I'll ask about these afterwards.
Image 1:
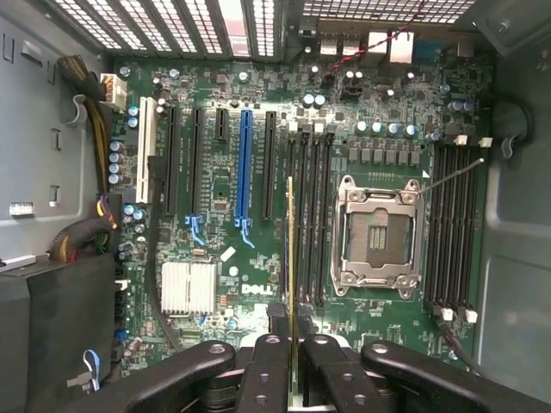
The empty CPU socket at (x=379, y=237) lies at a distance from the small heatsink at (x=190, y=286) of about sixteen centimetres.
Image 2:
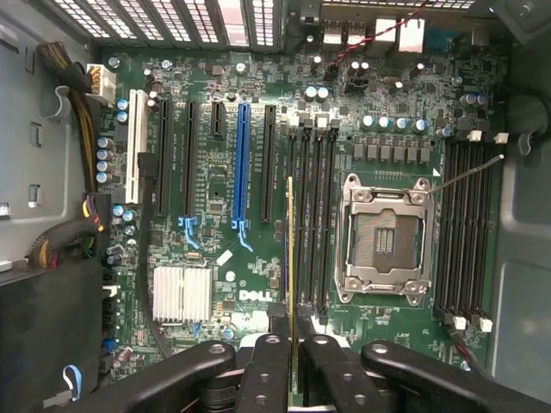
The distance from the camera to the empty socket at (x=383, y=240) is twenty-seven centimetres.
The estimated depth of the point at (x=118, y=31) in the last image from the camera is twenty-four centimetres.
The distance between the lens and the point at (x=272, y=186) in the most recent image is twenty-seven centimetres.
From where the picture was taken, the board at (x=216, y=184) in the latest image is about twenty-seven centimetres away.
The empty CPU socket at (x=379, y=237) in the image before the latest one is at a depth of twenty-nine centimetres.
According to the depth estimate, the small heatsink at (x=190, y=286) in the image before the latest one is twenty-eight centimetres from the camera.
